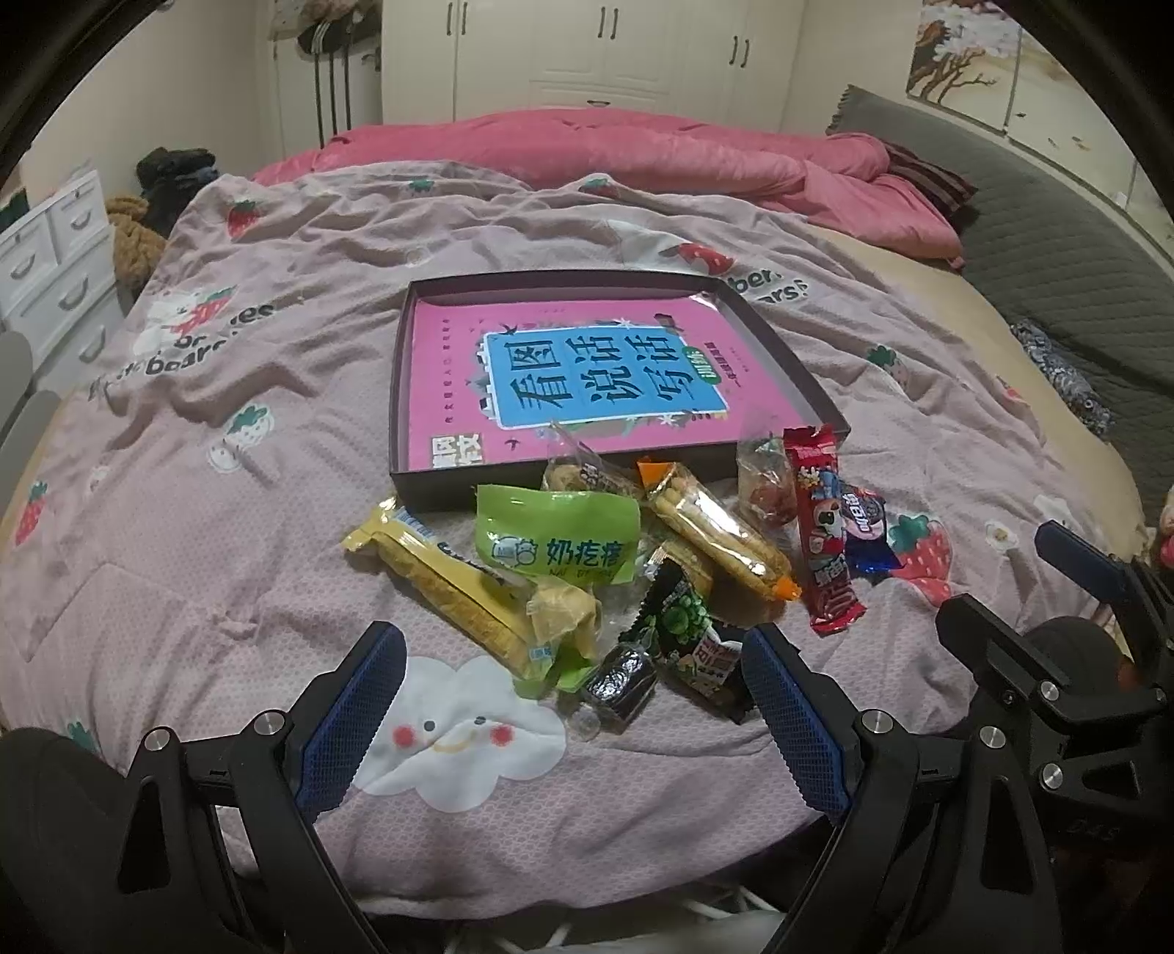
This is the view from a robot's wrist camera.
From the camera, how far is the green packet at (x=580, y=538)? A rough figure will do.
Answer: roughly 0.20 m
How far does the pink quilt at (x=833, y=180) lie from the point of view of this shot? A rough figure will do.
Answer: roughly 0.84 m
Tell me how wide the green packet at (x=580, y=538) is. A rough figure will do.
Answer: roughly 0.04 m
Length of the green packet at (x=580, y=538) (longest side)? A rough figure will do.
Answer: roughly 0.07 m
